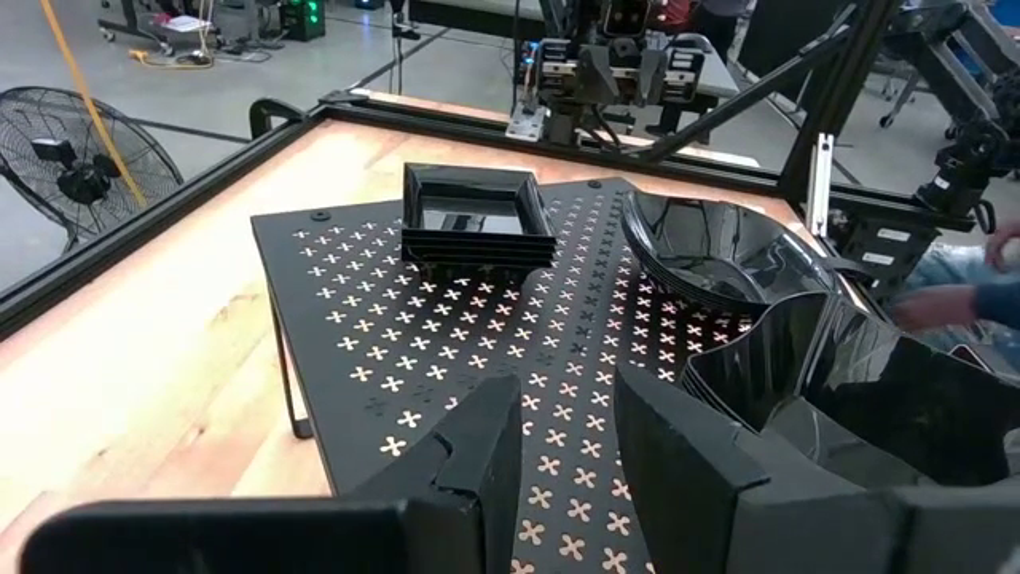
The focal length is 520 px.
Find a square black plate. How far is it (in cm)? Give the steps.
Position in the image: (472, 204)
Edge pixels: (403, 201), (541, 206)
Size in pixels = √((541 − 403)² + (206 − 201)²) = 138 px
Physical size ≈ 6.2 cm
Depth = focal length × physical size / size in pixels = 520 × 6.2 / 138 = 23.4 cm
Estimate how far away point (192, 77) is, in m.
3.506
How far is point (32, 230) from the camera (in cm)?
187.4
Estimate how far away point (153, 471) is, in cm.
29.5
